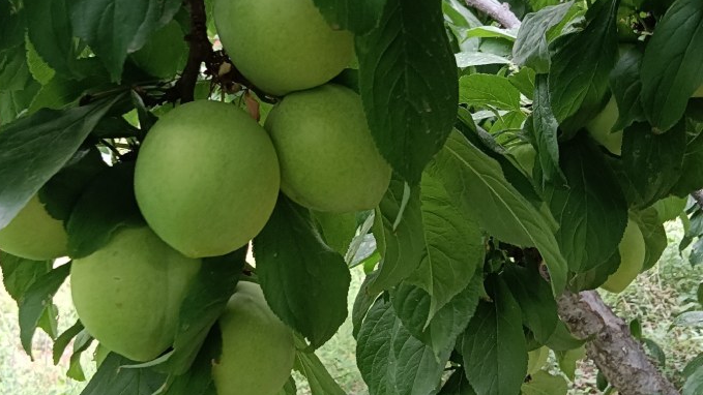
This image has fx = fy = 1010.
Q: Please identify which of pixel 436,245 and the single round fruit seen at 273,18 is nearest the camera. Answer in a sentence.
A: The single round fruit seen at 273,18 is in front.
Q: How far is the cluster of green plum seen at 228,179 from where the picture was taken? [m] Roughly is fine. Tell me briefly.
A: Somewhere near 0.31 meters.
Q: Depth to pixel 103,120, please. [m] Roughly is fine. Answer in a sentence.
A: It's 0.35 meters away.
